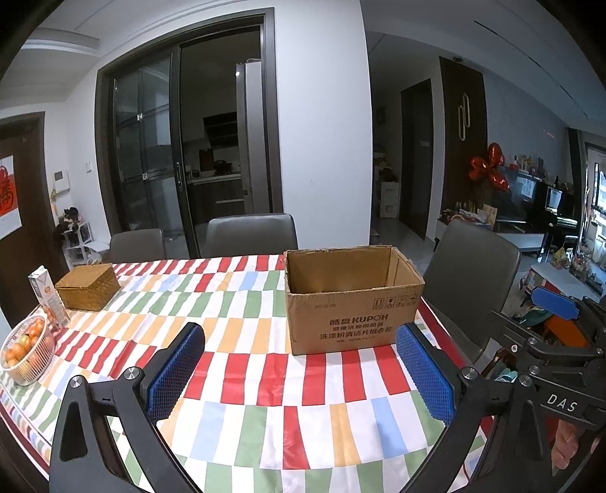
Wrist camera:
Which of the bench seen at (265, 383) and point (323, 137) is at the front, depth-wise?
The bench seen at (265, 383).
Please give distance of point (397, 362) from the bench seen at (265, 383). Answer in centimeters.
About 24cm.
From the camera's point of view, how much farther is point (370, 126) than point (345, 295), in centimeters?
About 92cm.
Determine the distance from point (274, 169) to point (443, 230). Answer in centimeters.
About 190cm.
